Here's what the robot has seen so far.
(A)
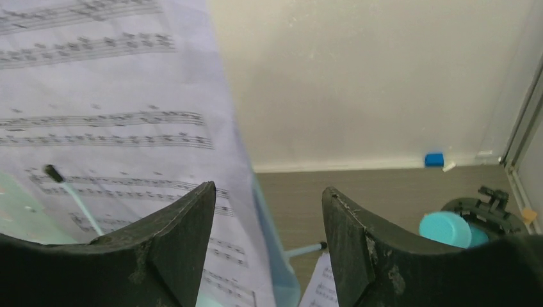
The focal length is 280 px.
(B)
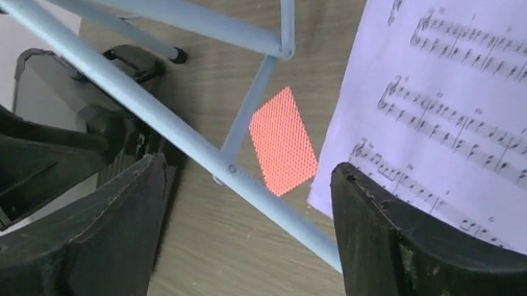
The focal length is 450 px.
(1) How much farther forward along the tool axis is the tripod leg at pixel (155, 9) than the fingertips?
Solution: ~146 millimeters
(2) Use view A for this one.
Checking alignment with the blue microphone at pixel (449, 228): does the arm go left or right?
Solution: right
